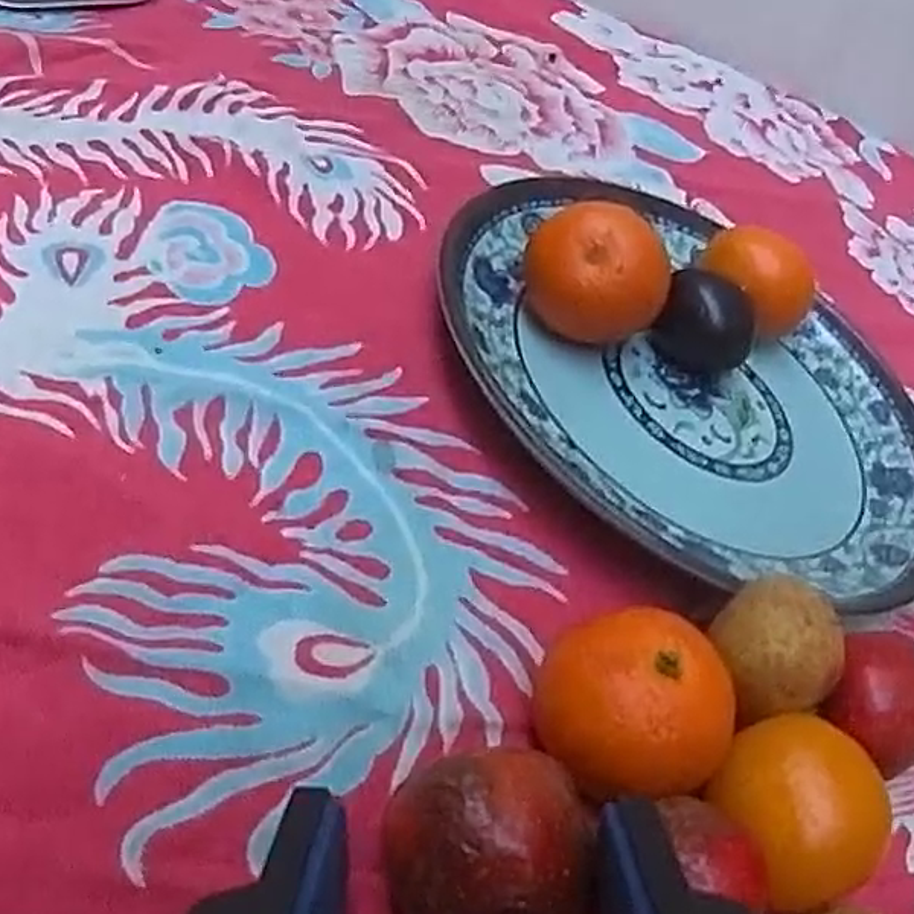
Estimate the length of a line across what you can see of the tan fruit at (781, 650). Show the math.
Real span ≈ 2.5 cm
Edges: (759, 580), (802, 713)
Apparent span = √((802 - 759)² + (713 - 580)²) = 140 px
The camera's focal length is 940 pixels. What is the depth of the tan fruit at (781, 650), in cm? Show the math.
Depth = focal length · real span / apparent span = 940 · 2.5 / 140 = 16.8 cm
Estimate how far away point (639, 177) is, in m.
0.30
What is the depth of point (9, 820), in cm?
11.8
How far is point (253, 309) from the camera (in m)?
0.19
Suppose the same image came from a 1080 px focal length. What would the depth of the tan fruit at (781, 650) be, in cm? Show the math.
Depth = focal length · real span / apparent span = 1080 · 2.5 / 140 = 19.3 cm
